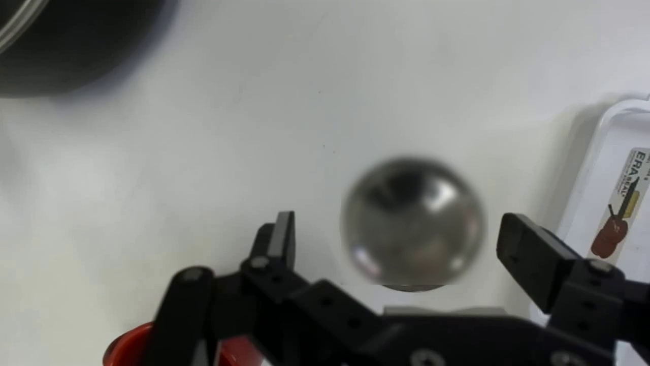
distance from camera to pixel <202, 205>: 29.8 cm.
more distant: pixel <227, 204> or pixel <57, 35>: Pixel <227, 204>.
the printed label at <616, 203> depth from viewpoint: 25.5 cm.
